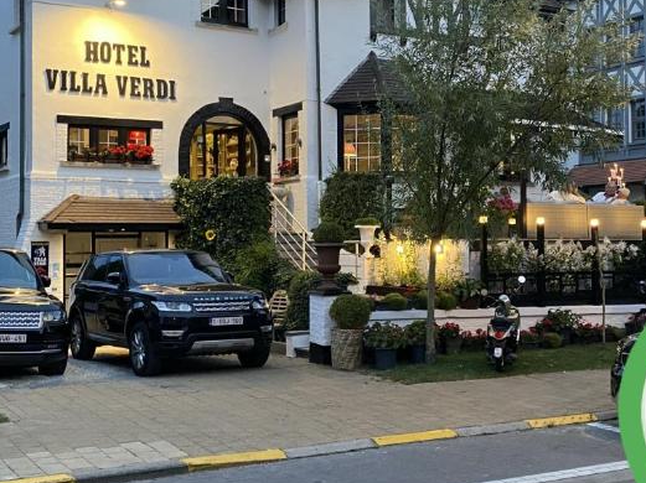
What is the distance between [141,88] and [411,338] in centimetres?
1148

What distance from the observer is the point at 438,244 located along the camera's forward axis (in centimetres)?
1503

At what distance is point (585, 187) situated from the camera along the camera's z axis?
34734 mm

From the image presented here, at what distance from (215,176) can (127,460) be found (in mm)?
15612

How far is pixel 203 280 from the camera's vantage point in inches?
616

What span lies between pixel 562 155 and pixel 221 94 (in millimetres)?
12175

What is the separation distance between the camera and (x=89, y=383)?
44.5 feet

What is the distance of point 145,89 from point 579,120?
12.5m

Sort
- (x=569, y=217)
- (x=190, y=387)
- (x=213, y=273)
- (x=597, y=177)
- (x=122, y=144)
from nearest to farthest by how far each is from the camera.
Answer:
1. (x=190, y=387)
2. (x=213, y=273)
3. (x=569, y=217)
4. (x=122, y=144)
5. (x=597, y=177)

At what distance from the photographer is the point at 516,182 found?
18.6 meters

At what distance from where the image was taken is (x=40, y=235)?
2231 cm

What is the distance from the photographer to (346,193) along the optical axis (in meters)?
22.4

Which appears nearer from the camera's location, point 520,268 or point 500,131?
point 500,131

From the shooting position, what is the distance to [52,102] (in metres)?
22.3

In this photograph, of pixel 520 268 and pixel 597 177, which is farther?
pixel 597 177

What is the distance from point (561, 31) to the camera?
45.4 feet

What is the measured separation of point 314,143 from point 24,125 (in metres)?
6.61

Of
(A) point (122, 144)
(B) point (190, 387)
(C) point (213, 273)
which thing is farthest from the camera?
(A) point (122, 144)

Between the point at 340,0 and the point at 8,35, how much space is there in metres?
7.97

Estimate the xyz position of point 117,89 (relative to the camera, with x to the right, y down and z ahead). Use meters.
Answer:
(-4.79, -3.55, 23.12)

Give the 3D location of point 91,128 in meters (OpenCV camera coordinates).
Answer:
(-5.36, -2.64, 23.01)

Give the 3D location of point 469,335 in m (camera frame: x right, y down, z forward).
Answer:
(2.34, 1.49, 15.62)

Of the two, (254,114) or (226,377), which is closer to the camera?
(226,377)
